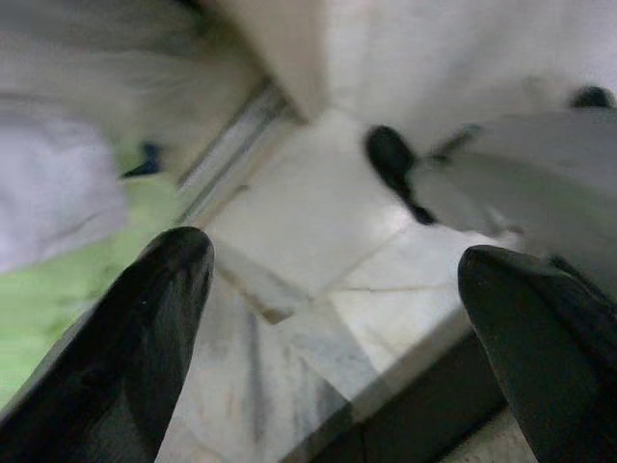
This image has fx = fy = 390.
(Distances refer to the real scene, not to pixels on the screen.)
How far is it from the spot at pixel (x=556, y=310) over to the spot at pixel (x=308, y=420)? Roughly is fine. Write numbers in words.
seventy-six centimetres
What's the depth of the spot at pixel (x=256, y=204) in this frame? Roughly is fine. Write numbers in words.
sixty-eight centimetres
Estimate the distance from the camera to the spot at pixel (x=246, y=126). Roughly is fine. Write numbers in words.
fifty-nine centimetres
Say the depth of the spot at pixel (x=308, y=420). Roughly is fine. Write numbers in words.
seventy-four centimetres
